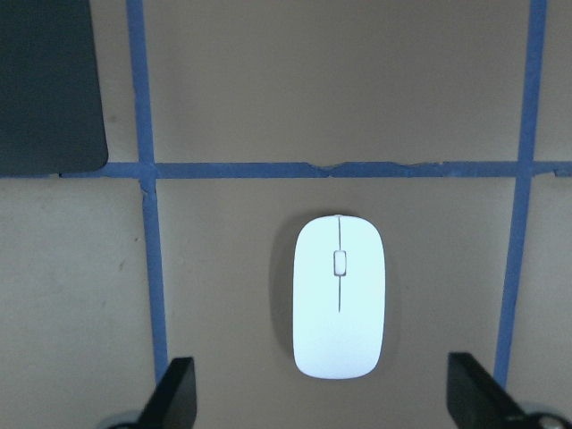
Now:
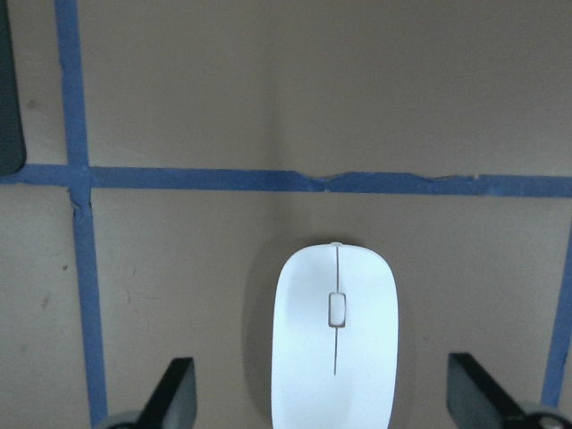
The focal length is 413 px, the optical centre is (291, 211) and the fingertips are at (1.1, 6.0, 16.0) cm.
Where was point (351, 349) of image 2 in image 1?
[351, 293]
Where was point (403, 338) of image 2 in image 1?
[390, 287]
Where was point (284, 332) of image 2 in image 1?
[301, 283]
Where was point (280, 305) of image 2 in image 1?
[298, 261]
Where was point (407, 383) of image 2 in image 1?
[395, 323]
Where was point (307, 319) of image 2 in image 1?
[318, 271]
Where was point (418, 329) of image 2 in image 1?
[401, 280]
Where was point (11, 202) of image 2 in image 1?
[96, 191]
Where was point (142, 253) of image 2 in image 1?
[194, 227]
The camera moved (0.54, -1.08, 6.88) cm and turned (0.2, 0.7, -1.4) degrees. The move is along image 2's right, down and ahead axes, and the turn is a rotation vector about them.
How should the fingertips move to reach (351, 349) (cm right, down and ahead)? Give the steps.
Match in image 1: (351, 293)
Lens distortion: small
With the camera's turn undone = (351, 293) rotated by (-0.2, -0.7, 1.4) degrees = (344, 296)
Shift in y = 296 − 349 = -53 px
Pixels from centre = 296 − 211 = 85 px
Depth = (focal length × move down − pixels from centre × move ahead) ÷ shift = (413 × (-1.08) − 85 × 6.88) ÷ (-53) = (-446.04 − 584.8) ÷ (-53) = -1030.84 ÷ (-53) = 19.4 cm
Right of the camera = (x − centre x) × depth ÷ focal length = (351 − 291) × 19.4 ÷ 413 = 2.8 cm
Down from the camera = (y − centre y) × depth ÷ focal length = (349 − 211) × 19.4 ÷ 413 = 6.5 cm
From the fingertips = (right, down, depth) − fingertips = (2.8, 6.5, 19.4) − (1.1, 6.0, 16.0) = (1.7, 0.5, 3.4) cm
Between the fingers? no
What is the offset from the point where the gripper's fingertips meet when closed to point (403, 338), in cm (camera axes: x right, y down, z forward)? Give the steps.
Match in image 1: (390, 287)
Lens distortion: small
With the camera's turn undone = (390, 287) rotated by (-0.2, -0.7, 1.4) degrees = (383, 291)
Shift in y = 291 − 338 = -47 px
Pixels from centre = 291 − 211 = 80 px
Depth = (focal length × move down − pixels from centre × move ahead) ÷ shift = (413 × (-1.08) − 80 × 6.88) ÷ (-47) = (-446.04 − 550.4) ÷ (-47) = -996.44 ÷ (-47) = 21.2 cm
Right of the camera = (x − centre x) × depth ÷ focal length = (403 − 291) × 21.2 ÷ 413 = 5.7 cm
Down from the camera = (y − centre y) × depth ÷ focal length = (338 − 211) × 21.2 ÷ 413 = 6.5 cm
From the fingertips = (right, down, depth) − fingertips = (5.7, 6.5, 21.2) − (1.1, 6.0, 16.0) = (4.6, 0.5, 5.2) cm
Between the fingers? no
